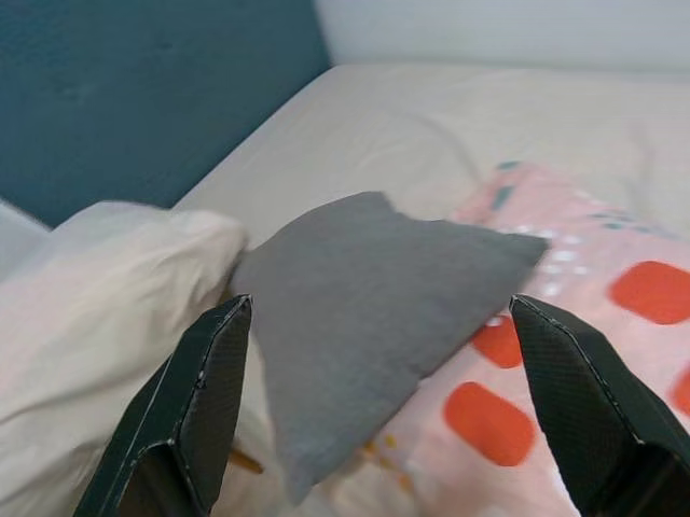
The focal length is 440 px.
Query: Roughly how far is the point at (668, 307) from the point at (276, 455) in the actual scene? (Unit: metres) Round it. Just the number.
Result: 0.32
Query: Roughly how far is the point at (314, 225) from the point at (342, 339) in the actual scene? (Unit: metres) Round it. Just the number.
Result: 0.23
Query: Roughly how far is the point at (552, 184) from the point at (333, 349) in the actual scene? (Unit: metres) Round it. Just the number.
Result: 0.32
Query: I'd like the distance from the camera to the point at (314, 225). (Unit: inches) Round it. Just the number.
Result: 22
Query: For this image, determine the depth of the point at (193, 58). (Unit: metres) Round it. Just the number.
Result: 0.90
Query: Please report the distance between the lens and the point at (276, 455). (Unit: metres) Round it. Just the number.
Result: 0.36
